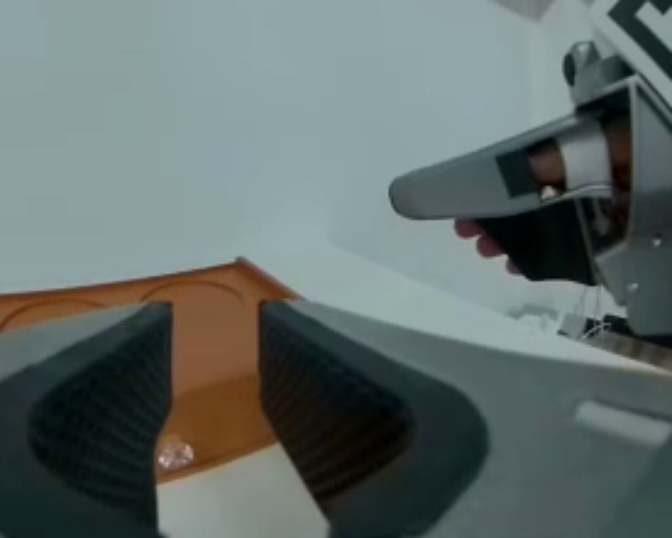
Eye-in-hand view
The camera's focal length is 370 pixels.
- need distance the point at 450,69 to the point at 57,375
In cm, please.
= 87.6
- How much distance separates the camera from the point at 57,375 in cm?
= 6.6
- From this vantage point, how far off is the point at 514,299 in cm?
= 129.8
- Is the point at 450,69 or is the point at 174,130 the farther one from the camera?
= point at 450,69
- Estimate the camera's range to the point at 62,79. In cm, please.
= 30.2
